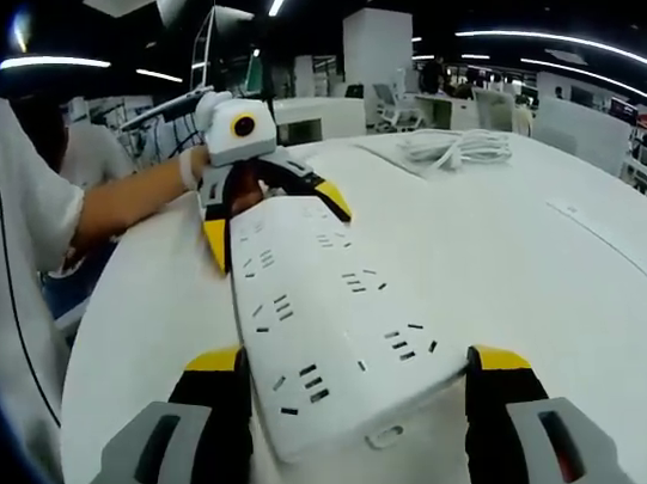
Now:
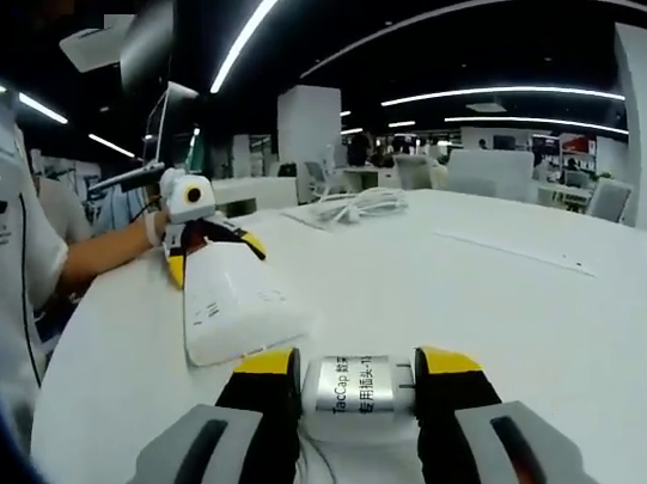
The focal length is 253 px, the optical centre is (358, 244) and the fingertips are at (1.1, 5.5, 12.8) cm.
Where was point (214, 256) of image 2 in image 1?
[276, 219]
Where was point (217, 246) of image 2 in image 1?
[278, 203]
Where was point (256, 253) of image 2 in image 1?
[336, 213]
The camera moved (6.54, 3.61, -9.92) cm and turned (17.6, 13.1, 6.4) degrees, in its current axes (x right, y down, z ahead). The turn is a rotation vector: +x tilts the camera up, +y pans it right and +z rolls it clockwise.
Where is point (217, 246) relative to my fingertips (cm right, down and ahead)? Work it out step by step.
Same point in image 1: (278, 203)
Lens distortion: noticeable, but triangulation still works here
With the camera's turn undone = (278, 203) rotated by (-17.6, -13.1, -6.4) degrees = (207, 295)
Parallax in y = 295 - 246 = 49 px
Pixels from centre = 295 - 244 = 51 px
Depth = (focal length × move down - pixels from centre × move ahead) / parallax = (253 × 3.61 - 51 × (-9.92)) / 49 = (913.33 - (-505.92)) / 49 = 1419.25 / 49 = 29.0 cm
Right of the camera ≈ -18.2 cm
Down from the camera ≈ 0.3 cm
Offset = (right, down, depth) - fingertips = (-18.2, 0.3, 29.0) - (1.1, 5.5, 12.8) = (-19.3, -5.2, 16.2) cm
Would the fingertips close on that exact spot? no
